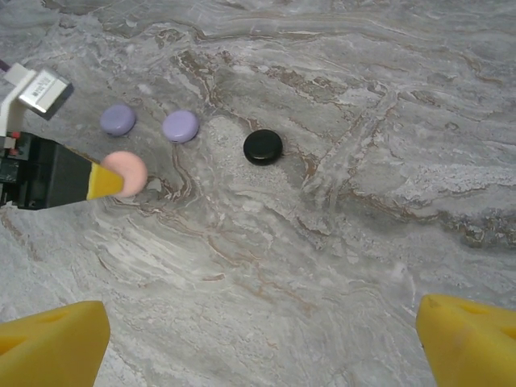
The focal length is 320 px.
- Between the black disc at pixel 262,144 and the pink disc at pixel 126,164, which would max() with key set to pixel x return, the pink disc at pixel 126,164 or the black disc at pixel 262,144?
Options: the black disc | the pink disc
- the black disc
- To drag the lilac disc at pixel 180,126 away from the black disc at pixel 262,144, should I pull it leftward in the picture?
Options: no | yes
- yes
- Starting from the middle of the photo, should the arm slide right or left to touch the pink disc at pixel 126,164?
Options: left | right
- left
